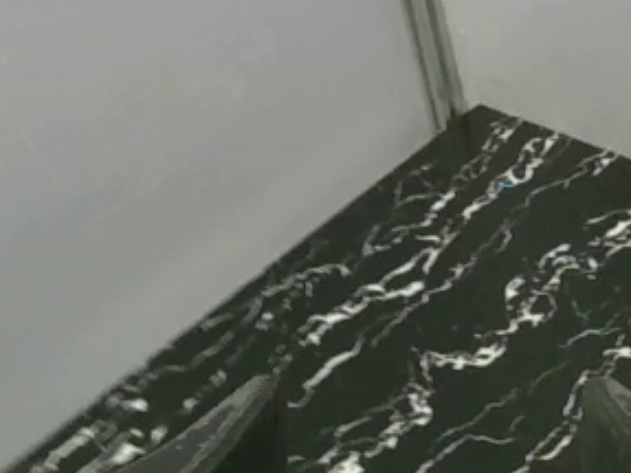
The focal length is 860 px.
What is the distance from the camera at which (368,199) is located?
2.821 feet

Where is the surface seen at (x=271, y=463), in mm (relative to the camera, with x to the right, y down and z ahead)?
(-7, 36, 138)

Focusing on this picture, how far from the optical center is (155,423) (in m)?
0.715

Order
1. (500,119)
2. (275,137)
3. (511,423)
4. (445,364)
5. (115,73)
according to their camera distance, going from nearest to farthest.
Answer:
(511,423), (445,364), (115,73), (275,137), (500,119)

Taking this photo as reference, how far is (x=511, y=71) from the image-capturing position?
0.855m

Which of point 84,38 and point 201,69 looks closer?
point 84,38

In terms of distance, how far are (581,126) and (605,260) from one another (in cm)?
17.5

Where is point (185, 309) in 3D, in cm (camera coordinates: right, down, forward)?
(-11.7, 6.7, 81.2)

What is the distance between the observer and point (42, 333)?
0.760 meters

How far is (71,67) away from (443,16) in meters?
0.376

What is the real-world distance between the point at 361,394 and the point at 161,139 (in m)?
0.278

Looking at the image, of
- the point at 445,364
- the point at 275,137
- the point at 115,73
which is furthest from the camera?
the point at 275,137

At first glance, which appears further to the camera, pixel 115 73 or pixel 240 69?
pixel 240 69

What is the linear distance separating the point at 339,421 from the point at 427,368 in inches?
3.16

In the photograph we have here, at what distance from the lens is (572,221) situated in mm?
749

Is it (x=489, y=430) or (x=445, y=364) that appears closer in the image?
(x=489, y=430)

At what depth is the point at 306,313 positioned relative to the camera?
76.0 centimetres

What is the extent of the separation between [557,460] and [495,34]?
44.0 cm

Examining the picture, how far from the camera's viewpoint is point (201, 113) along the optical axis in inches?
30.59

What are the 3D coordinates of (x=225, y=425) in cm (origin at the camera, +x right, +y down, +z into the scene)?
(-1.2, 2.6, 12.1)

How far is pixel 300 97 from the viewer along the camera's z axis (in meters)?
0.835

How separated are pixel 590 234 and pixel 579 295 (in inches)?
2.96

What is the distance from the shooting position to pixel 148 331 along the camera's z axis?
2.629 feet
